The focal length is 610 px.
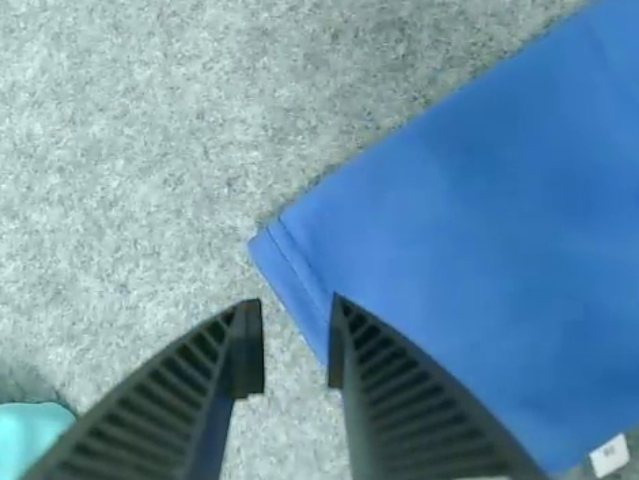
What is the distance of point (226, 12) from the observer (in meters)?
0.272

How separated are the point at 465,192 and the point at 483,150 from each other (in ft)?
0.061

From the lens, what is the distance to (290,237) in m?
0.267

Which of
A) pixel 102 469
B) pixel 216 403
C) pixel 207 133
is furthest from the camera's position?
pixel 207 133

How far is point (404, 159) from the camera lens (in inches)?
10.18

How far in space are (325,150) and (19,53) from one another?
15.9 centimetres

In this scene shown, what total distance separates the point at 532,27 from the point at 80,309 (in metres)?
0.233

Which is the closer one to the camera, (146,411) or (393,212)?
(146,411)

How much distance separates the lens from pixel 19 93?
0.956ft

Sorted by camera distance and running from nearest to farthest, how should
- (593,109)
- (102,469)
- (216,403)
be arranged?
1. (102,469)
2. (216,403)
3. (593,109)

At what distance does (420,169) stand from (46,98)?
0.591ft

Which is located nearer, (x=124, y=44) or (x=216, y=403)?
(x=216, y=403)

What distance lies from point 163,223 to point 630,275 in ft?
0.643

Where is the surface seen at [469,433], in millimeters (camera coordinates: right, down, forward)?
(21, 28, 90)

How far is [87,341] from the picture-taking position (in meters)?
0.285

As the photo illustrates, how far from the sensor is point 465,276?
0.839 feet

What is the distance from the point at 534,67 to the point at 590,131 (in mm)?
33

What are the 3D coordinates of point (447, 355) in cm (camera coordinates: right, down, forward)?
(5.3, 4.7, 25.6)

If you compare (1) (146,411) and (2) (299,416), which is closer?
(1) (146,411)

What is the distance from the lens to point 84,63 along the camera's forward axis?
28.5 centimetres

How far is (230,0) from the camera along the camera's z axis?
0.892 feet

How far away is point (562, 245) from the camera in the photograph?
0.817 ft

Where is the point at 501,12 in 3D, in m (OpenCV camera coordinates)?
(0.074, -0.093, 0.252)
